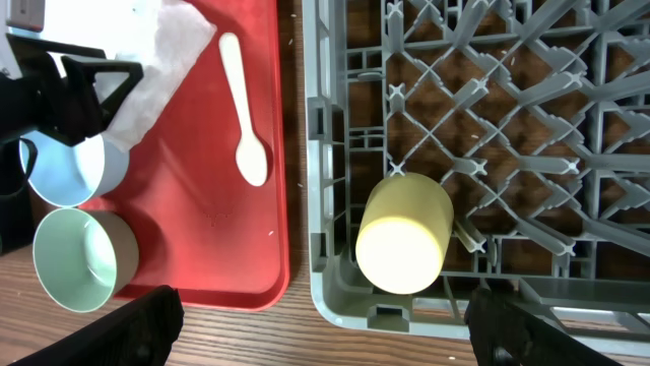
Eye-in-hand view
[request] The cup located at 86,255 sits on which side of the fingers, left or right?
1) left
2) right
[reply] 1) left
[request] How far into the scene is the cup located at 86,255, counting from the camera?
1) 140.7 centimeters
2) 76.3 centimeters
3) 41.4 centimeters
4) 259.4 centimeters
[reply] 3) 41.4 centimeters
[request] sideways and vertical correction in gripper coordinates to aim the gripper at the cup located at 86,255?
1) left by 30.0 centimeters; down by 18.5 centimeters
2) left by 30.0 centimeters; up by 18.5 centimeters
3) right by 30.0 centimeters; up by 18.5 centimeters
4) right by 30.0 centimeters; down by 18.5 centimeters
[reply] 1) left by 30.0 centimeters; down by 18.5 centimeters
